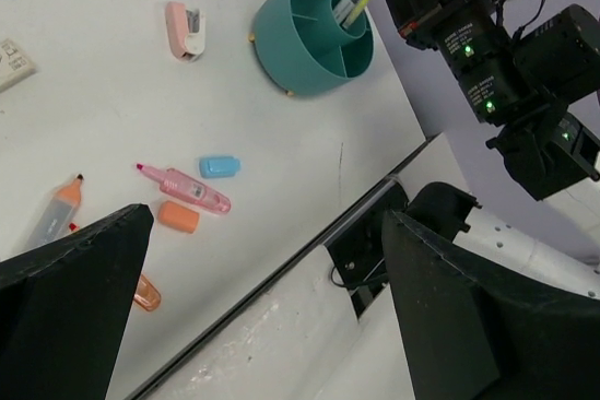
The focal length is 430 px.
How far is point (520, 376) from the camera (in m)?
0.064
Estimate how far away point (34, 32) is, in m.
0.404
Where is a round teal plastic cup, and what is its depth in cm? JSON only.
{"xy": [292, 45], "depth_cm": 50.5}
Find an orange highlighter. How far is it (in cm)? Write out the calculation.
Location: (51, 227)
Edge pixels: (46, 208), (69, 222)
Apparent span = √((69 − 46)² + (222 − 208)²) = 27 px
Actual span ≈ 2.3 cm
Distance = focal length × actual span / apparent span = 430 × 2.3 / 27 = 36.6 cm
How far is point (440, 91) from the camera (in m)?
0.784
